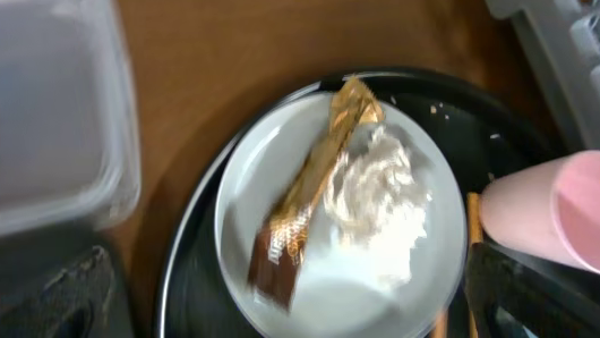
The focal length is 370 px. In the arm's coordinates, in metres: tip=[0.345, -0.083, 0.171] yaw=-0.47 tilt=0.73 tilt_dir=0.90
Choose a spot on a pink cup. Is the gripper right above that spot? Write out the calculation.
Pink cup: at (543, 226)
Where the gripper would land: (246, 244)
Gap right in the image ≈ 0.183 m
Gap up in the image ≈ 0.013 m
Image right, in the arm's axes = (cos(yaw), sin(yaw)) = (cos(-0.47), sin(-0.47)) = (0.892, -0.453)
Image up, in the arm's axes = (-sin(yaw), cos(yaw)) = (0.453, 0.892)
Move = gap right × image right + gap up × image up = 0.183 × (0.892, -0.453) + 0.013 × (0.453, 0.892) = (0.169, -0.071) m
Target = tip + move = (0.345, -0.083) + (0.169, -0.071) = (0.514, -0.154) m
Length of the move = √(0.169² + (-0.071)²) = 0.183 m
Lined up (within 0.02 m)? 0.183 ≥ 0.02, so no
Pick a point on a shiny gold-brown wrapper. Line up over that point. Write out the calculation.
Shiny gold-brown wrapper: at (276, 259)
Where the gripper would land: (246, 244)
Gap right in the image ≈ 0.017 m
Gap up in the image ≈ -0.008 m
Image right, in the arm's axes = (cos(yaw), sin(yaw)) = (cos(-0.47), sin(-0.47)) = (0.892, -0.453)
Image up, in the arm's axes = (-sin(yaw), cos(yaw)) = (0.453, 0.892)
Move = gap right × image right + gap up × image up = 0.017 × (0.892, -0.453) + (-0.008) × (0.453, 0.892) = (0.012, -0.015) m
Target = tip + move = (0.345, -0.083) + (0.012, -0.015) = (0.357, -0.098) m
Length of the move = √(0.012² + (-0.015)²) = 0.019 m
Lined up before the move (within 0.02 m)? 0.019 < 0.02, so yes
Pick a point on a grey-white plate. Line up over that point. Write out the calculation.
Grey-white plate: at (342, 307)
Where the gripper would land: (246, 244)
Gap right in the image ≈ 0.070 m
Gap up in the image ≈ -0.044 m
Image right, in the arm's axes = (cos(yaw), sin(yaw)) = (cos(-0.47), sin(-0.47)) = (0.892, -0.453)
Image up, in the arm's axes = (-sin(yaw), cos(yaw)) = (0.453, 0.892)
Move = gap right × image right + gap up × image up = 0.070 × (0.892, -0.453) + (-0.044) × (0.453, 0.892) = (0.043, -0.071) m
Target = tip + move = (0.345, -0.083) + (0.043, -0.071) = (0.388, -0.154) m
Length of the move = √(0.043² + (-0.071)²) = 0.083 m
Lined up before the move (within 0.02 m)? 0.083 ≥ 0.02, so no
